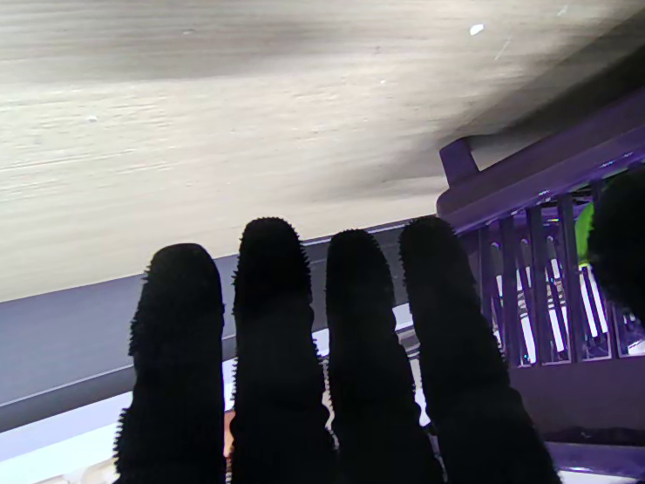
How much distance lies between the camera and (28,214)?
0.268 meters

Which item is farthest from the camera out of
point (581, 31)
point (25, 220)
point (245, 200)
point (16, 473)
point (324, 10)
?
point (16, 473)

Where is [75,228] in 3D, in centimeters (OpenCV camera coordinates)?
(-15.1, -0.8, 30.5)

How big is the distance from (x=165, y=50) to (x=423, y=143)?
7.78 inches

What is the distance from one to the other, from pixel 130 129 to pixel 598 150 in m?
0.212

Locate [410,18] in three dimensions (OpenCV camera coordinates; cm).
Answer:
(3.3, -8.3, 17.8)

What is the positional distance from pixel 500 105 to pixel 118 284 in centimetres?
44.8

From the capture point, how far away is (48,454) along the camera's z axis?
0.482 metres

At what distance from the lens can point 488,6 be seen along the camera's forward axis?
183 millimetres

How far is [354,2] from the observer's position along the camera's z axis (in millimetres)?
162

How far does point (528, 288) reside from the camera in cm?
26.4

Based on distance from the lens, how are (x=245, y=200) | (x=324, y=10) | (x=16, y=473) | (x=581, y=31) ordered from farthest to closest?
(x=16, y=473) → (x=245, y=200) → (x=581, y=31) → (x=324, y=10)

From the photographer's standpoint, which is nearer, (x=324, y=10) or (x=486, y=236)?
(x=324, y=10)

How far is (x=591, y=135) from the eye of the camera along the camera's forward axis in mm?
231

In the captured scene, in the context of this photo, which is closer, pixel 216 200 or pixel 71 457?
pixel 216 200

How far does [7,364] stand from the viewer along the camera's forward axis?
51.2cm

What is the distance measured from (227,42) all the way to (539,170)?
0.175 meters

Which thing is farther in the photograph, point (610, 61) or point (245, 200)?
point (245, 200)

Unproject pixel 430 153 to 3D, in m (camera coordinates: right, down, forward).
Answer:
(0.078, -0.064, 0.342)

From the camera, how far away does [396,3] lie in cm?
16.7

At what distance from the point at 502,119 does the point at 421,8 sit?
0.162 metres

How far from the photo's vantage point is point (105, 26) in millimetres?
146

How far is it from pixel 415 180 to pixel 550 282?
0.179 metres
